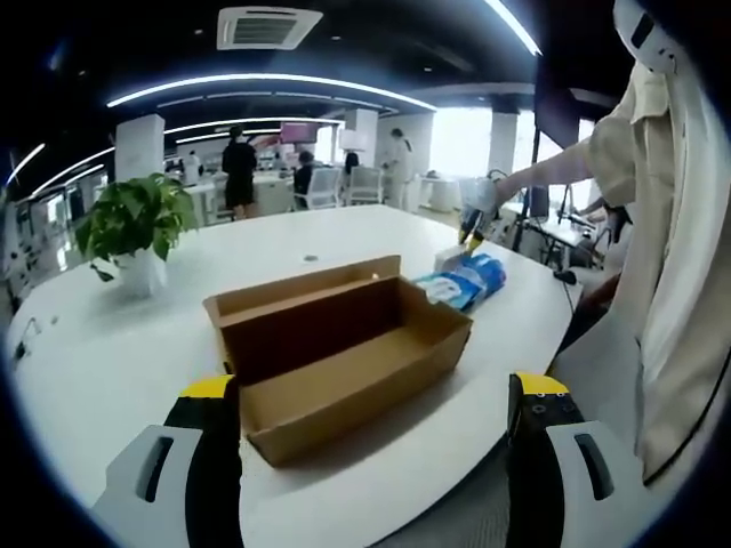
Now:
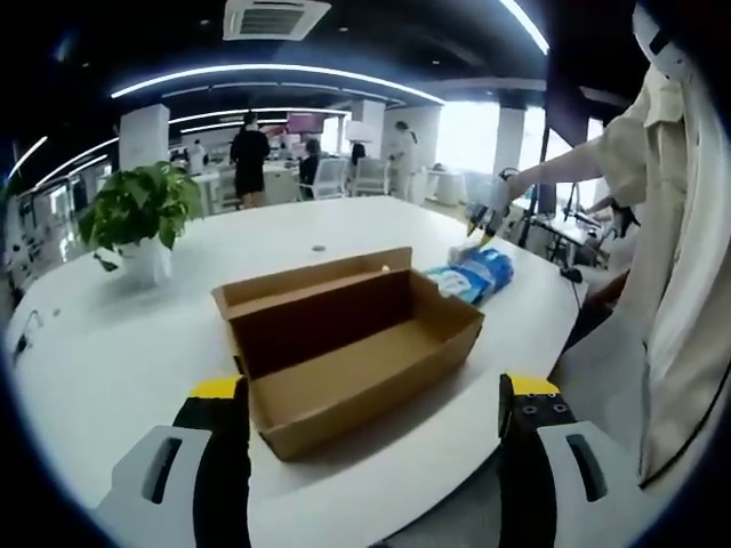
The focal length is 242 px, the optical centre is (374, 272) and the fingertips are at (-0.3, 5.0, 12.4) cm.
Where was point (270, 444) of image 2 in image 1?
[259, 449]
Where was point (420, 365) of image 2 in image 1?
[408, 371]
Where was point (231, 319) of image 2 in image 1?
[222, 327]
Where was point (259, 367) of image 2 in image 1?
[250, 374]
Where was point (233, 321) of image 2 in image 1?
[224, 329]
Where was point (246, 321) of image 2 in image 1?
[237, 329]
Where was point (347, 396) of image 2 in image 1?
[331, 401]
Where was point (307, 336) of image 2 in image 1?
[297, 344]
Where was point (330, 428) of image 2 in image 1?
[314, 434]
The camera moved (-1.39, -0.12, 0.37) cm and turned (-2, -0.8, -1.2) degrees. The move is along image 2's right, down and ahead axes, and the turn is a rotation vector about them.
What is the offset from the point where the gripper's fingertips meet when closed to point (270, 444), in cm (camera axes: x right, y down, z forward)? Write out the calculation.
Match in image 1: (259, 449)
Lens distortion: too large to triangulate
Estimated depth ≈ 15.1 cm
Right of the camera ≈ -8.8 cm
Down from the camera ≈ 14.6 cm
Offset = (right, down, depth) - fingertips = (-8.8, 14.6, 15.1) - (-0.3, 5.0, 12.4) = (-8.5, 9.6, 2.7) cm
Is that point where the fingertips would close? no
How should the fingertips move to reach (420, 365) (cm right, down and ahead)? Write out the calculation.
Match in image 1: (408, 371)
Lens distortion: too large to triangulate
Estimated depth ≈ 23.0 cm
Right of the camera ≈ 4.7 cm
Down from the camera ≈ 9.5 cm
Offset = (right, down, depth) - fingertips = (4.7, 9.5, 23.0) - (-0.3, 5.0, 12.4) = (5.0, 4.5, 10.6) cm
Is that point where the fingertips would close? no
